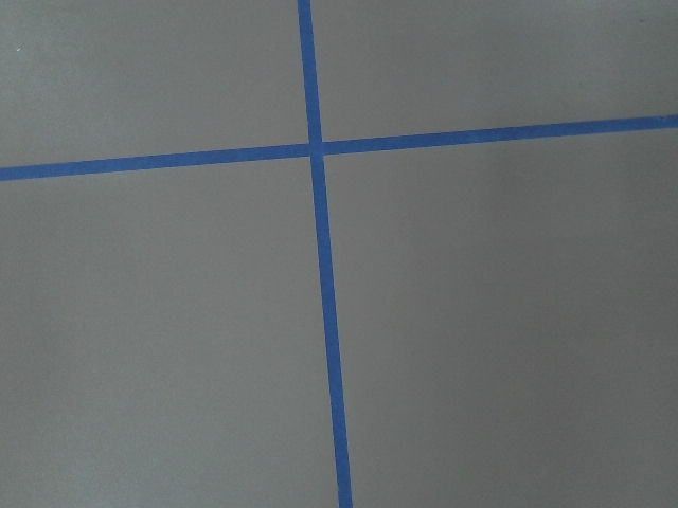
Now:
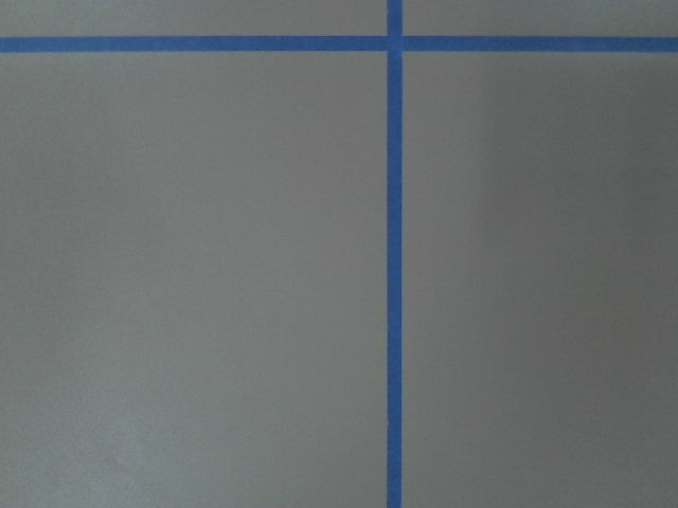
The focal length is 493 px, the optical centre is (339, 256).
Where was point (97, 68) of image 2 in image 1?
[59, 189]
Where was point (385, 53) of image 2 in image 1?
[308, 158]
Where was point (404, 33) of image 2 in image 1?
[323, 139]
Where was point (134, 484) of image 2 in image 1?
out of view
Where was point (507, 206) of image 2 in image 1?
[429, 281]
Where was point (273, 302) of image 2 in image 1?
[227, 384]
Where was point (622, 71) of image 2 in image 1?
[516, 156]
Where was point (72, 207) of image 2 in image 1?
[41, 313]
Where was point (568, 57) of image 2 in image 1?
[468, 148]
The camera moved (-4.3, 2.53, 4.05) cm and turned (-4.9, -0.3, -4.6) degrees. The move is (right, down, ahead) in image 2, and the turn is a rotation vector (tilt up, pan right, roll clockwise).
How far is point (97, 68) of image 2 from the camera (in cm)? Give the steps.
Match in image 1: (59, 189)
Lens distortion: small
Without the rotation = (59, 189) rotated by (4.9, 0.3, 4.6) degrees = (66, 123)
Parallax in y = 123 - 68 = 55 px
Pixels from centre = 123 - 256 = -133 px
Depth = (focal length * move down - pixels from centre * move ahead) / parallax = (493 * 2.53 - (-133) * 4.05) / 55 = (1247.29 - (-538.65)) / 55 = 1785.94 / 55 = 32.5 cm
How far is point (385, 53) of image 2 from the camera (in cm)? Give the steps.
Match in image 1: (308, 158)
Lens distortion: small
Without the rotation = (308, 158) rotated by (4.9, 0.3, 4.6) degrees = (320, 111)
Parallax in x = 320 - 385 = -65 px
Pixels from centre = 320 - 339 = -19 px
Depth = (focal length * move right - pixels from centre * move ahead) / parallax = (493 * (-4.3) - (-19) * 4.05) / (-65) = (-2119.9 - (-76.95)) / (-65) = -2042.95 / (-65) = 31.4 cm
